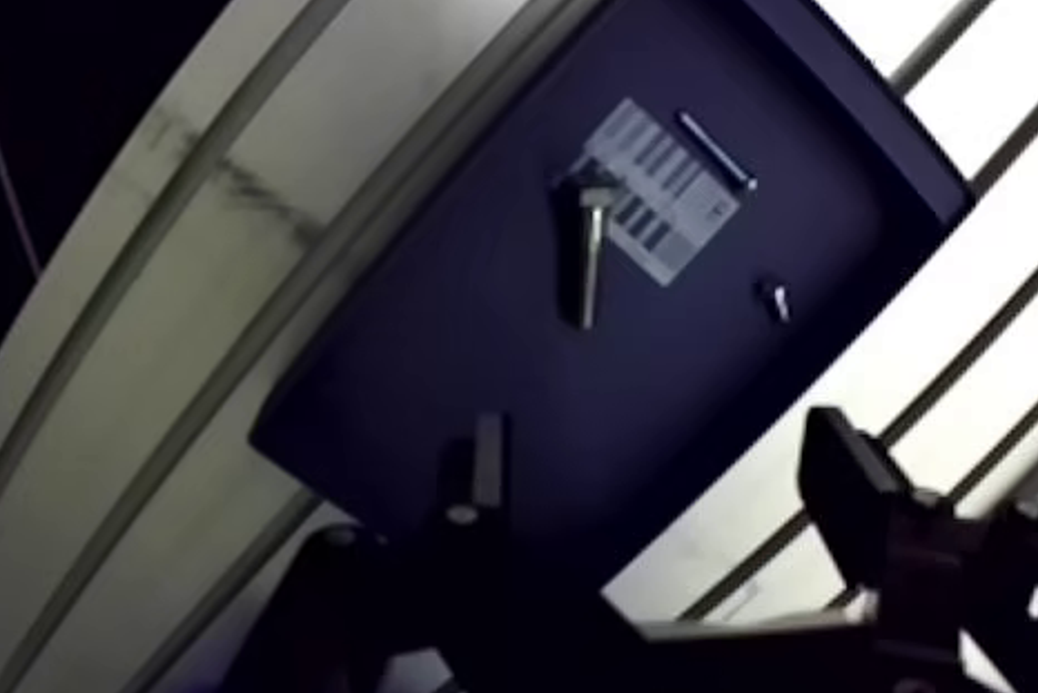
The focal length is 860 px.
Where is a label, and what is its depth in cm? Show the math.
Location: (676, 203)
Edge pixels: (590, 136), (702, 248)
Size in the image = sqrt((702 - 590)^2 + (248 - 136)^2) = 158 px
True size ≈ 5.0 cm
Distance = focal length * true size / size in the image = 860 * 5.0 / 158 = 27.2 cm
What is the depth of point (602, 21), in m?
0.218
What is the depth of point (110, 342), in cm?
27.1
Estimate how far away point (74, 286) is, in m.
0.264
